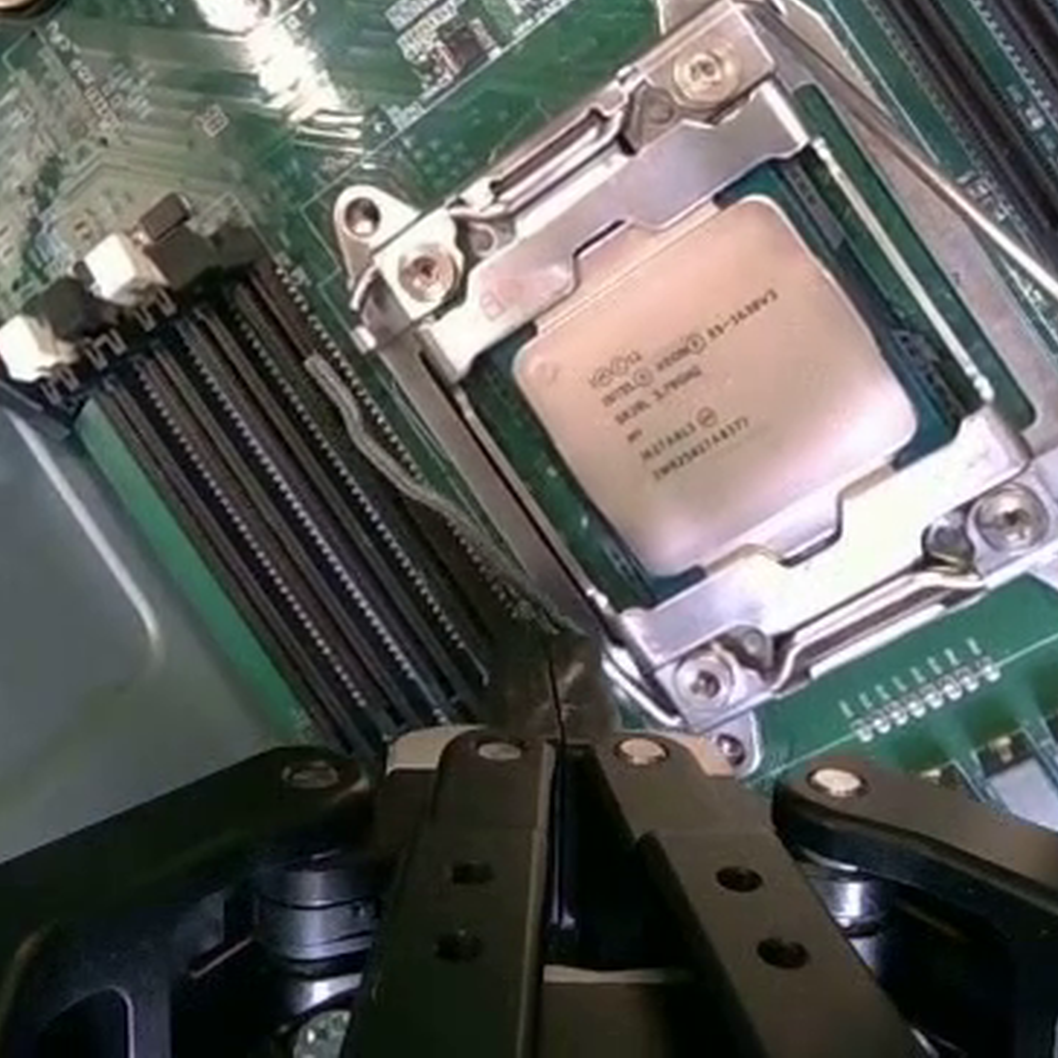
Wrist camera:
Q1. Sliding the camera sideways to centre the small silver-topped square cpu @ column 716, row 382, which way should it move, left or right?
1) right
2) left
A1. 1)

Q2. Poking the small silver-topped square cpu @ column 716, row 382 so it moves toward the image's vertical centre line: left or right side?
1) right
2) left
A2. 1)

